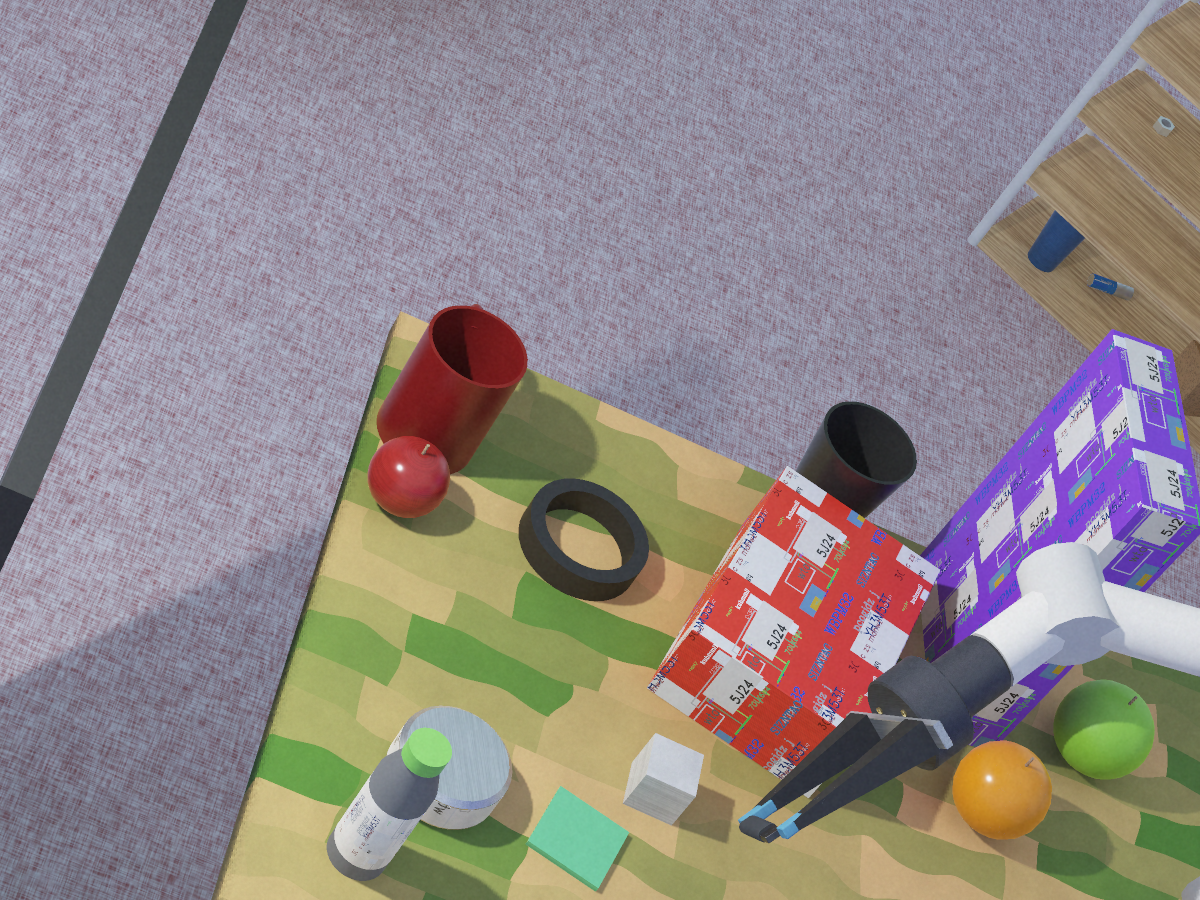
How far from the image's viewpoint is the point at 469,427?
205.7cm

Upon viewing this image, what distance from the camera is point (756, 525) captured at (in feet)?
6.882

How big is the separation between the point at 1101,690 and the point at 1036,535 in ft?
0.533

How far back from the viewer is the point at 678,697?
6.698 feet

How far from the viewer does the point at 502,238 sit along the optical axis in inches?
142.09

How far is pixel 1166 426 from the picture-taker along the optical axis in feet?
6.631

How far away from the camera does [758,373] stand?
366.1 centimetres

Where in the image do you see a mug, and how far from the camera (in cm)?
(448, 395), 203.1 cm

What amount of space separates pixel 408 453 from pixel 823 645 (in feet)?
1.130

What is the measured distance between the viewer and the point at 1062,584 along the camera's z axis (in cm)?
180.6

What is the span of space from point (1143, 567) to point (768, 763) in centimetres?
31.5

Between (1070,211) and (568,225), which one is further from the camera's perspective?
(1070,211)

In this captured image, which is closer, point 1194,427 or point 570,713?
point 570,713

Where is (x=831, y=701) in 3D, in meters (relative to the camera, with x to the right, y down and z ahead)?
(0.172, 0.187, 2.012)

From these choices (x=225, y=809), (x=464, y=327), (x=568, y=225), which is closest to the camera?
(x=464, y=327)

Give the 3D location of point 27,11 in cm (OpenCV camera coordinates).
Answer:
(-73.6, -56.4, 348.8)

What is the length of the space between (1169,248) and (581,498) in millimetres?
2097

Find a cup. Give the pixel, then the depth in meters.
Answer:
(859,456), 2.232 meters

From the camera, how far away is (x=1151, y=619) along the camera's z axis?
5.910ft
